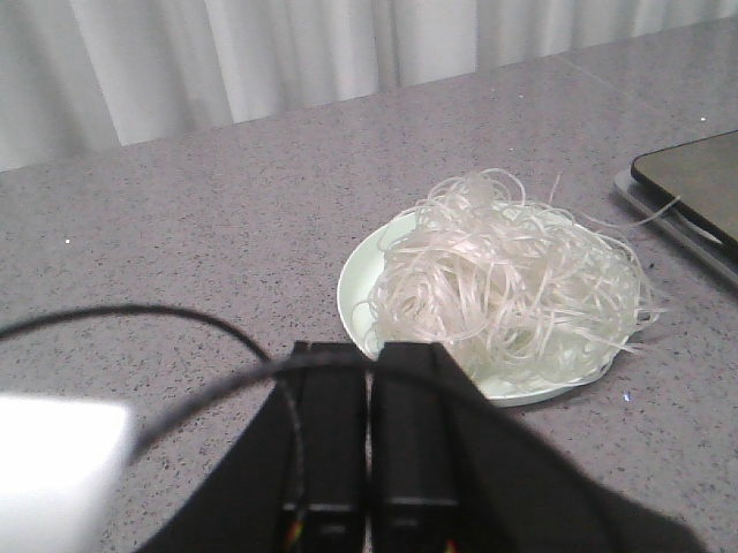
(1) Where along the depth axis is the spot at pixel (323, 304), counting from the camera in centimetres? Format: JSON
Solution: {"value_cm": 38.7}
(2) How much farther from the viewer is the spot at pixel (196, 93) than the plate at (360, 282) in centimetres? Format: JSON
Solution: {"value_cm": 27.1}
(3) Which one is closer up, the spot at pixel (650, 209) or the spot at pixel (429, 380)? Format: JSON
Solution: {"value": "spot at pixel (429, 380)"}
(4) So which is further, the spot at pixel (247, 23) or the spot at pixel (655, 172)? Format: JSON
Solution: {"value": "spot at pixel (247, 23)"}
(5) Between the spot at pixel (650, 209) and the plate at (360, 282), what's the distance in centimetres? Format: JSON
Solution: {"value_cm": 21.0}
